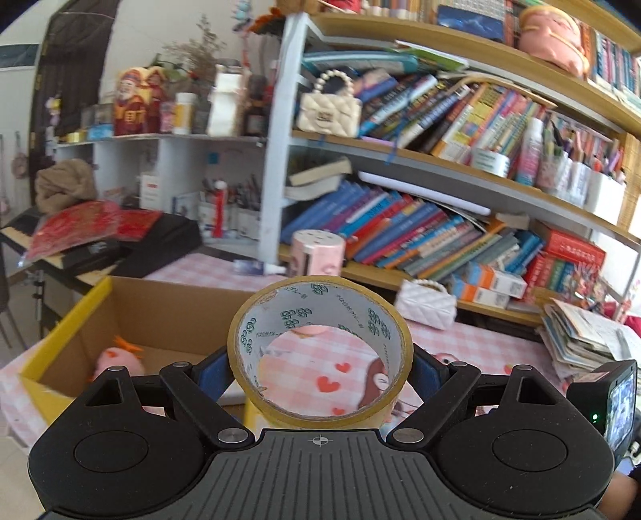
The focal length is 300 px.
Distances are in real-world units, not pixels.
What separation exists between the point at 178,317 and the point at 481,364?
514 mm

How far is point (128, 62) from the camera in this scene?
2.852 feet

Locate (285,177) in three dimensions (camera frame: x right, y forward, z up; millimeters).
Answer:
(-81, 632, 217)

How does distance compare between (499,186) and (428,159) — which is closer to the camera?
(428,159)

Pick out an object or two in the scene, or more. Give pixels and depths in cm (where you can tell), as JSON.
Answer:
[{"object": "keyboard", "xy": [100, 240], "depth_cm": 58.8}, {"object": "pink plush toy", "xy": [116, 360]}, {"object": "open yellow cardboard box", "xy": [147, 313], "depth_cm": 36.9}]

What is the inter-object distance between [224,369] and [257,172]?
2.972ft

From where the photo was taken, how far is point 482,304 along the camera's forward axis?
0.617m

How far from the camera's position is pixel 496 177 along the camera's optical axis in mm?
502

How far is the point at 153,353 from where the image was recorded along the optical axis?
1.267 feet

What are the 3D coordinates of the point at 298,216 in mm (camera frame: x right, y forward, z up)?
(-60, 736, 150)

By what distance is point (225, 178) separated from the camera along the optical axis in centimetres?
96.2

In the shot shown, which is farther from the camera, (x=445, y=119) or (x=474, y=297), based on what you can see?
(x=474, y=297)

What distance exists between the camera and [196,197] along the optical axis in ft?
2.956

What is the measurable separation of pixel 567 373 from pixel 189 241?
3.016 ft

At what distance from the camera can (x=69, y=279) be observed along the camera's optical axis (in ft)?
1.649

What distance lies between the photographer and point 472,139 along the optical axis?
54.5 centimetres

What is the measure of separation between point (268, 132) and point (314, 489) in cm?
77.5

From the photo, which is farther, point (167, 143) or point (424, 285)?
point (167, 143)
